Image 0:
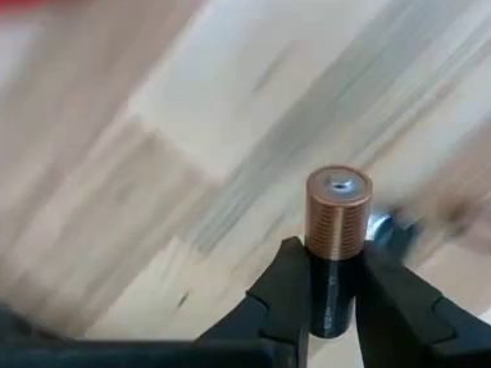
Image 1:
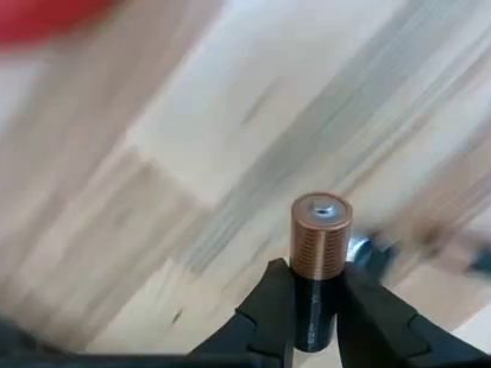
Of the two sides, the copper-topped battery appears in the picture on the right.
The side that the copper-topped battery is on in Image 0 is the right.
